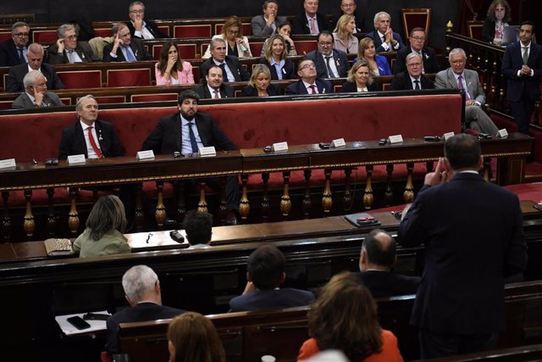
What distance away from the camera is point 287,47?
742 inches

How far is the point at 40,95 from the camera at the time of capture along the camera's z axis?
44.9 feet

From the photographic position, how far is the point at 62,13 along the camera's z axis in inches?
854

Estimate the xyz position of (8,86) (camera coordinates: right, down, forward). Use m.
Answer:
(-2.19, -0.79, 15.59)

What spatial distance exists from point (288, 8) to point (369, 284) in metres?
16.0

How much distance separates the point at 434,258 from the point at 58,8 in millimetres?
15457

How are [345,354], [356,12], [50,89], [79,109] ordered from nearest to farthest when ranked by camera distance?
[345,354] < [79,109] < [50,89] < [356,12]

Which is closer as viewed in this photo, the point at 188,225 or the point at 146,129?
the point at 188,225

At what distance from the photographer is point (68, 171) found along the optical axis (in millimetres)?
11031

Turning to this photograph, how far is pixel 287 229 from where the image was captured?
31.0 feet

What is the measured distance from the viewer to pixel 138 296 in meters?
7.06

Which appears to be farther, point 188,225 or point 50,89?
point 50,89

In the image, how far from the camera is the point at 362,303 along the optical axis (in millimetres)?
5504

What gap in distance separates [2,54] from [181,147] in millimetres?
5358

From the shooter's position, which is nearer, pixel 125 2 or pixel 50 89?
pixel 50 89

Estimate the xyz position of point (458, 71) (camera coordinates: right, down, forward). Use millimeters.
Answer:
(1582, -922, 15719)

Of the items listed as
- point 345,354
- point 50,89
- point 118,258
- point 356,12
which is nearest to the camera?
point 345,354

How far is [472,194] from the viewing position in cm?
654

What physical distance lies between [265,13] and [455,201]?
45.2 ft

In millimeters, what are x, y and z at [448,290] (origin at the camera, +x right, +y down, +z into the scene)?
(628, 387, 6594)

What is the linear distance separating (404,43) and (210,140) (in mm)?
10471

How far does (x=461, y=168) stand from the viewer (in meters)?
6.63

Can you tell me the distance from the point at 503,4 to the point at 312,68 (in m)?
6.25
